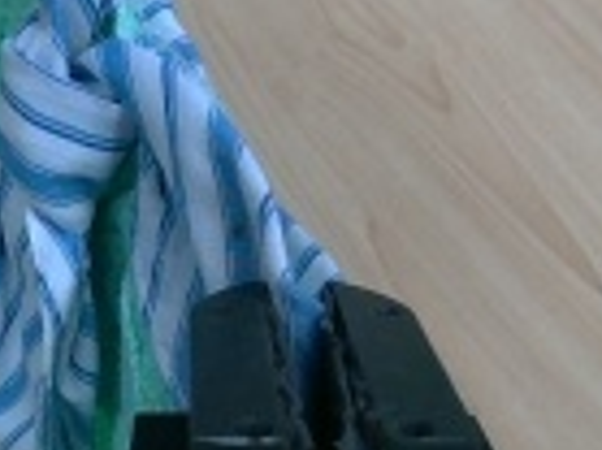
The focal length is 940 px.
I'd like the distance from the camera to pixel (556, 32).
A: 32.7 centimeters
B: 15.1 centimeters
A: 32.7 centimeters

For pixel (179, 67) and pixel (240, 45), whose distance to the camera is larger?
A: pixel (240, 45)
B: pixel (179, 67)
A: pixel (240, 45)

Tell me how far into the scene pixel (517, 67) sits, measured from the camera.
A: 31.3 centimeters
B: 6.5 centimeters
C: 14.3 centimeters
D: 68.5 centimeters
A: 31.3 centimeters

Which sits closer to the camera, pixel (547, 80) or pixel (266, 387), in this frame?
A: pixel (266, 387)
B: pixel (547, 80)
A: pixel (266, 387)

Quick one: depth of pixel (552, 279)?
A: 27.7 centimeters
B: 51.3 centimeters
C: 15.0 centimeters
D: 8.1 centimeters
A: 27.7 centimeters

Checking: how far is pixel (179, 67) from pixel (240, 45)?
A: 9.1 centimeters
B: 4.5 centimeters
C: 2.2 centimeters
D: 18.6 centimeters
D: 18.6 centimeters

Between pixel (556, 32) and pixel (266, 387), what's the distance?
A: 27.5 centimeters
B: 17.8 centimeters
A: 27.5 centimeters

